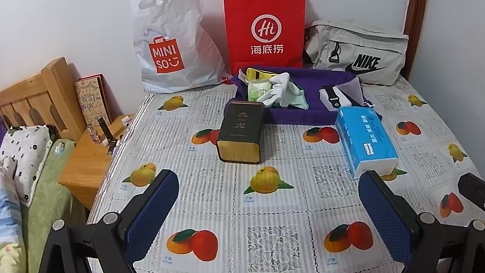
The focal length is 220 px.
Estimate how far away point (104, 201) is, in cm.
30.7
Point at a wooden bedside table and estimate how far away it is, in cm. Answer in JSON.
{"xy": [89, 161], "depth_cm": 57.6}
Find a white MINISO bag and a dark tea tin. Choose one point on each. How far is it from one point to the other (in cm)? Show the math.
White MINISO bag: at (170, 41), depth ≈ 47.9 cm
Dark tea tin: at (241, 135), depth ≈ 38.5 cm
Gap in the image plane ≈ 28.9 cm
Depth gap = 47.9 − 38.5 = 9.4 cm
Total distance = √(gap in the image plane² + depth gap²) = √(28.9² + 9.4²) = 30.4 cm
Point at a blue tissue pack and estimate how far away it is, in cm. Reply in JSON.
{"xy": [366, 141], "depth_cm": 37.5}
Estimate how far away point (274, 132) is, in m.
0.479
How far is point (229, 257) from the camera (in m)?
0.263
